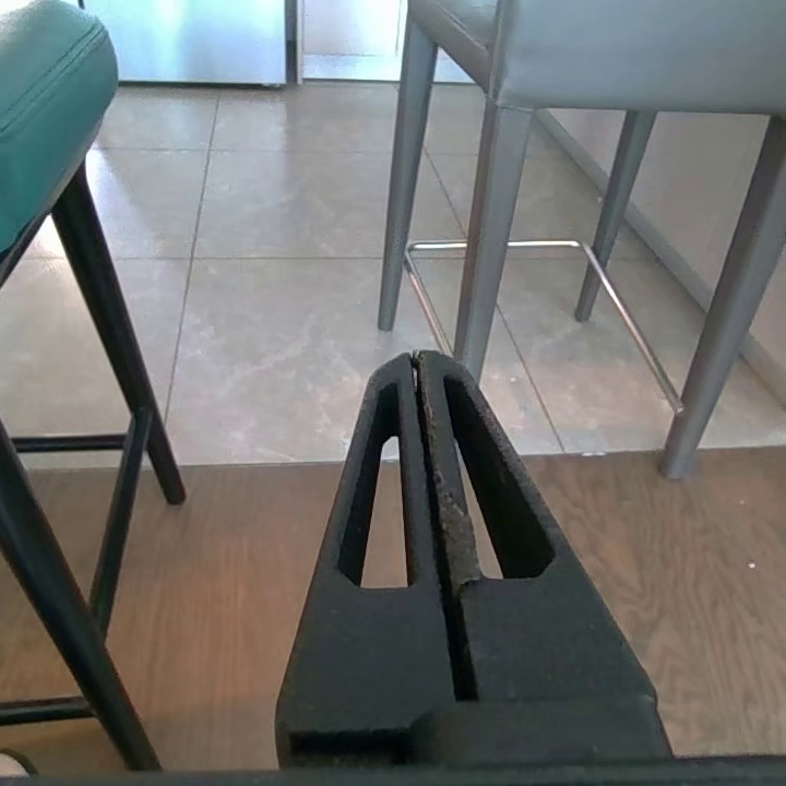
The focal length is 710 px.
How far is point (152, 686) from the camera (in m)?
0.76
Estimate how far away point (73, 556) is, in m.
0.88
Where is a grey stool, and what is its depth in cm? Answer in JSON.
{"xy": [645, 58], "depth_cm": 65.1}
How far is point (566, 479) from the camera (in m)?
1.03
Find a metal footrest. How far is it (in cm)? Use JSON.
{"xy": [641, 342], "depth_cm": 106.0}
